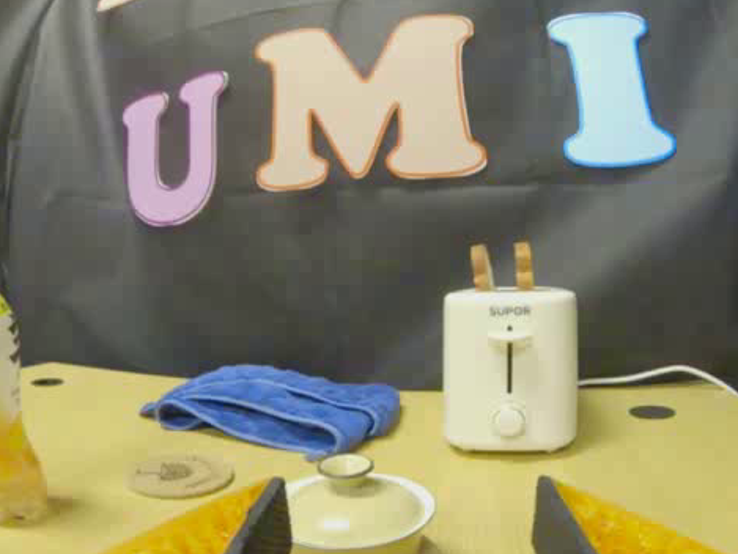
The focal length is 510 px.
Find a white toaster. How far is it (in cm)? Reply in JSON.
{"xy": [512, 325], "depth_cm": 47.2}
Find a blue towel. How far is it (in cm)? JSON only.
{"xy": [309, 416], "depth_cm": 50.6}
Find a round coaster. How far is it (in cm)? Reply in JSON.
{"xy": [177, 474], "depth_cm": 38.6}
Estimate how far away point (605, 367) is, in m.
0.751
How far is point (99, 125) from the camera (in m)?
0.912
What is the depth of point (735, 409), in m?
0.547
